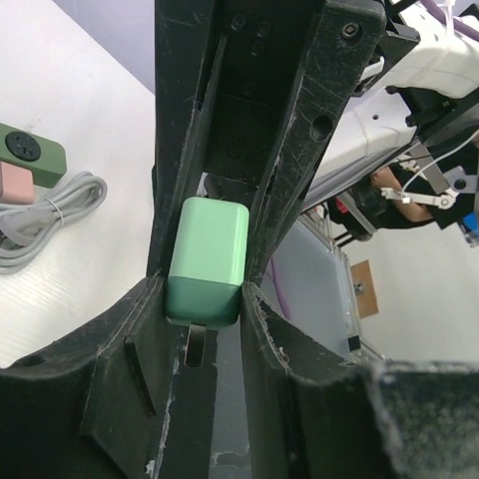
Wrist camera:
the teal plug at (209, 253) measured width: 0.025 meters
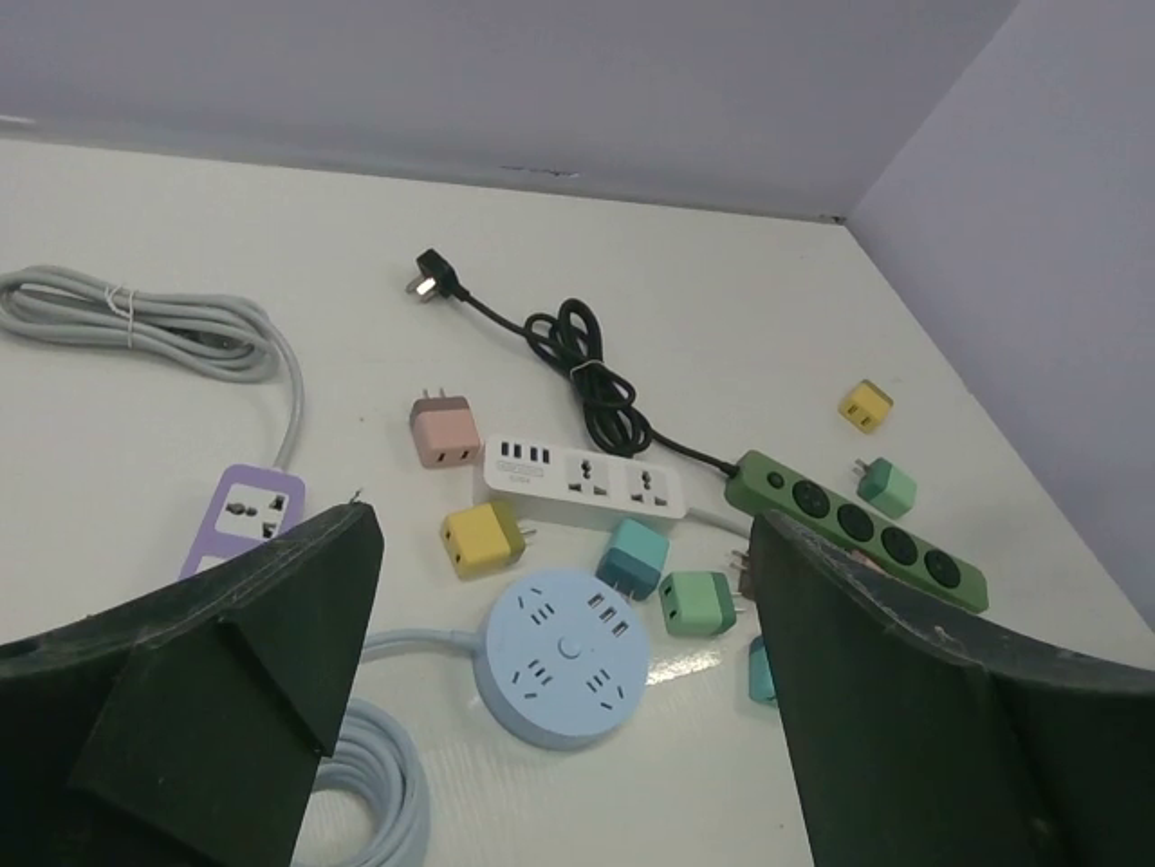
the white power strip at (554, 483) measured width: 0.055 meters
